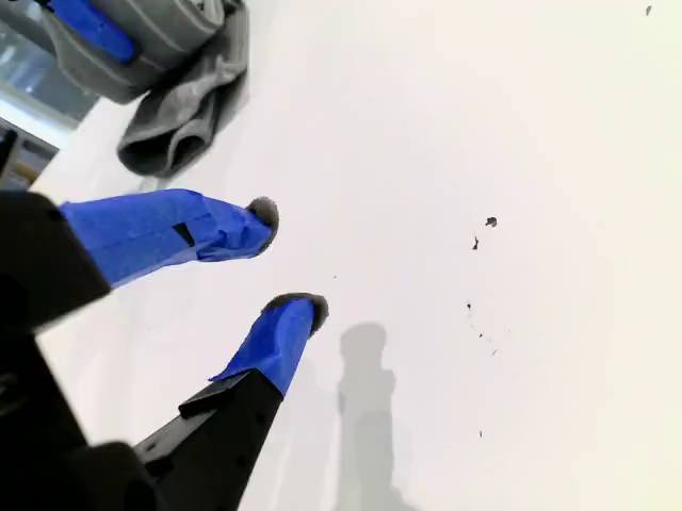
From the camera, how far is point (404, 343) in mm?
159

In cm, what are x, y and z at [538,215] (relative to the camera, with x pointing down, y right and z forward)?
(-1.2, 5.9, 14.6)

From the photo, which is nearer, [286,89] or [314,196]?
[314,196]

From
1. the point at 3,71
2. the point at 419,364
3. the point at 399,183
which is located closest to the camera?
the point at 419,364

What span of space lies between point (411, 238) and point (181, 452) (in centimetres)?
11.7

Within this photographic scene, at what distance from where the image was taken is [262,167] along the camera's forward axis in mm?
279

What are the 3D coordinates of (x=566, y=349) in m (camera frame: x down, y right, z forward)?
(0.024, 0.057, 0.124)

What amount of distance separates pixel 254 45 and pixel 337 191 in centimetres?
21.6

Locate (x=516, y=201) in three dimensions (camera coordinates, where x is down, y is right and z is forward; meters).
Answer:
(-0.017, 0.054, 0.153)

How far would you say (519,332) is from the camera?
0.135m

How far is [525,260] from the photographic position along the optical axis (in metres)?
0.142

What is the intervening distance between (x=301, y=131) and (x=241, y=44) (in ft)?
0.541

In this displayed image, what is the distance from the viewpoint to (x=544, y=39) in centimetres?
17.5

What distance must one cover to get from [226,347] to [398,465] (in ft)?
0.368

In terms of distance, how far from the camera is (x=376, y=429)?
0.501ft

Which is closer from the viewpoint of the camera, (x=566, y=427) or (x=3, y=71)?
(x=566, y=427)

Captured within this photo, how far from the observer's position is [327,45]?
0.292m

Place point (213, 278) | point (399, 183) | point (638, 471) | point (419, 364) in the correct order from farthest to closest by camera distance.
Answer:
point (213, 278), point (399, 183), point (419, 364), point (638, 471)

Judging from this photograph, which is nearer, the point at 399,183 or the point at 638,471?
the point at 638,471

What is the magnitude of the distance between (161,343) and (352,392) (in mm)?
147

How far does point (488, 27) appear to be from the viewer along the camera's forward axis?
19.9cm

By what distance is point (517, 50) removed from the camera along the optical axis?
0.597ft
